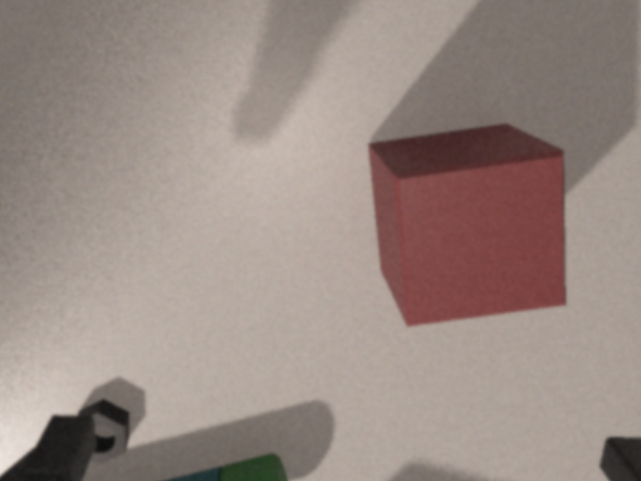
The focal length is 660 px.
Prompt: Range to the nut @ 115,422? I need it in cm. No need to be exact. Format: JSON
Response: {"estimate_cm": 16}

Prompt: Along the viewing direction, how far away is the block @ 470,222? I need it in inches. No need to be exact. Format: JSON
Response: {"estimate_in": 5}

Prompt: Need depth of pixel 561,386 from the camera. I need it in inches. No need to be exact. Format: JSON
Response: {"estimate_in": 7}

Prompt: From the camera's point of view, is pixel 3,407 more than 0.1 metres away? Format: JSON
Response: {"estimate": true}

